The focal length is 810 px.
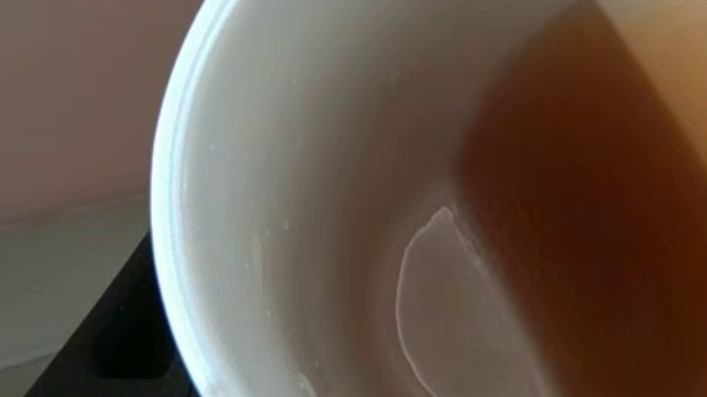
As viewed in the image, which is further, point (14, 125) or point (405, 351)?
point (14, 125)

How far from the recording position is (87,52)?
1.377 ft

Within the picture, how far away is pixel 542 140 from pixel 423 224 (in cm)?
2.7

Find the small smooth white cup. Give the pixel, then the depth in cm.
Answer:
(365, 222), 14.2 cm

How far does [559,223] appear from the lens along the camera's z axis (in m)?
0.145

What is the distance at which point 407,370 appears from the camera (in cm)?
14.5

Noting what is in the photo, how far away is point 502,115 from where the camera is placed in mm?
141

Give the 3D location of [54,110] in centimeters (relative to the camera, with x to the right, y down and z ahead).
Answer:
(-15.0, -4.5, 43.5)

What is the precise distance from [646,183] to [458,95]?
36 mm

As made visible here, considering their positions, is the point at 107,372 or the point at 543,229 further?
the point at 543,229

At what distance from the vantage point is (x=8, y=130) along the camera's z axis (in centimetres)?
43.3

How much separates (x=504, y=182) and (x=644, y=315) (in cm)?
3.5

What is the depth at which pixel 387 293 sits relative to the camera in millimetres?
148

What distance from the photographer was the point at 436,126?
141mm

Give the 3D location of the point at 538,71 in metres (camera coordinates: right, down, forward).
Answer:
(0.031, -0.021, 0.134)

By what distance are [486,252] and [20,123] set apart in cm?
34.4

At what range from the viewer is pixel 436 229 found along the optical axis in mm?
152
